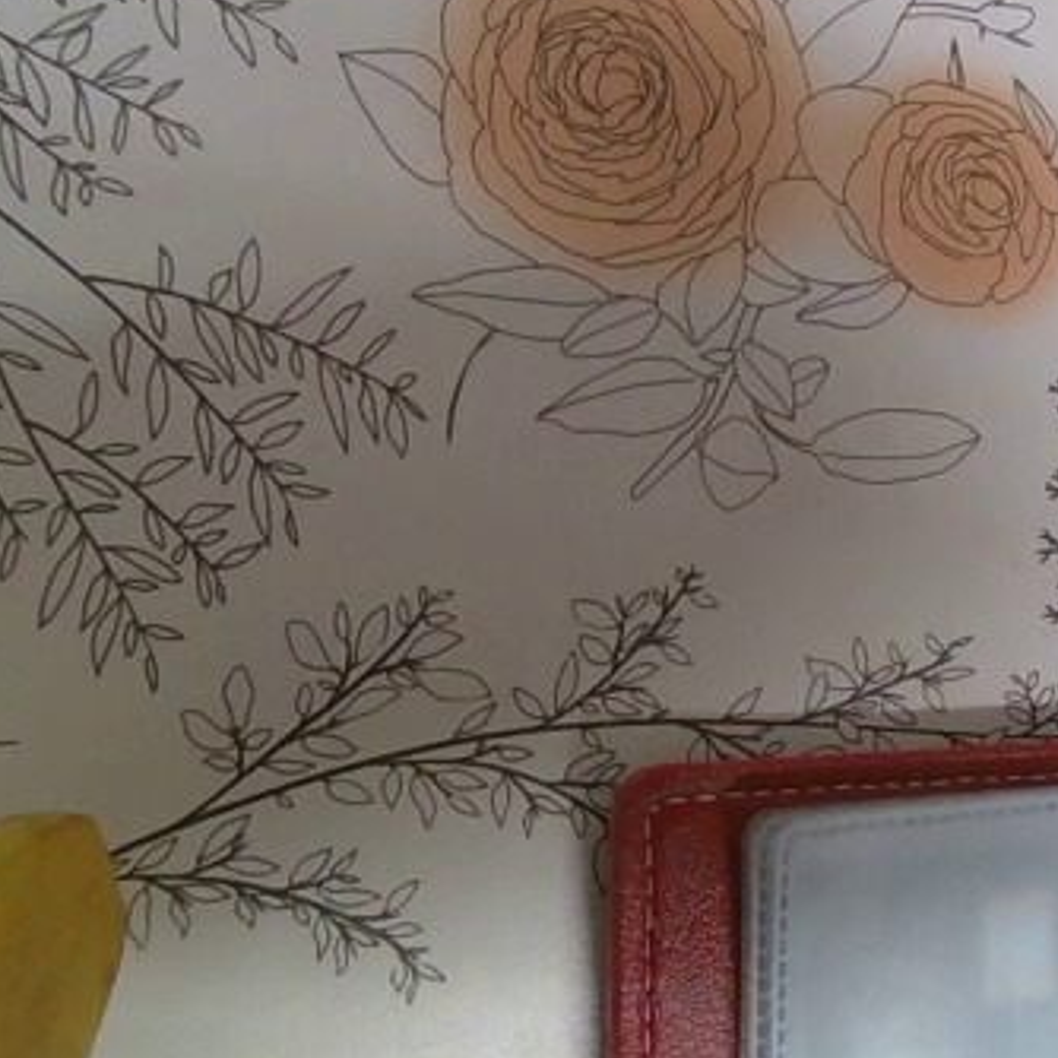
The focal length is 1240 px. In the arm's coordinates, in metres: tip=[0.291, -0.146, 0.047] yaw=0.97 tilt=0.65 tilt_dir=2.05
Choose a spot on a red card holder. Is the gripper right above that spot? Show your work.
Red card holder: pixel (679, 818)
Going straight down, the gripper lands at: (618, 791)
Offset right in the picture ≈ 0.006 m
Offset up in the picture ≈ -0.003 m
Picture right, in the arm's axes = (cos(yaw), sin(yaw)) = (cos(0.97), sin(0.97)) = (0.565, 0.825)
Picture up, in the arm's axes = (-sin(yaw), cos(yaw)) = (-0.825, 0.565)
Move = offset right × picture right + offset up × picture up = 0.006 × (0.565, 0.825) + (-0.003) × (-0.825, 0.565) = (0.006, 0.003) m
Target = tip + move = (0.291, -0.146) + (0.006, 0.003) = (0.297, -0.143) m
Distance to move = √(0.006² + 0.003²) = 0.007 m
Lined up (within 0.02 m)? 0.007 < 0.02, so yes
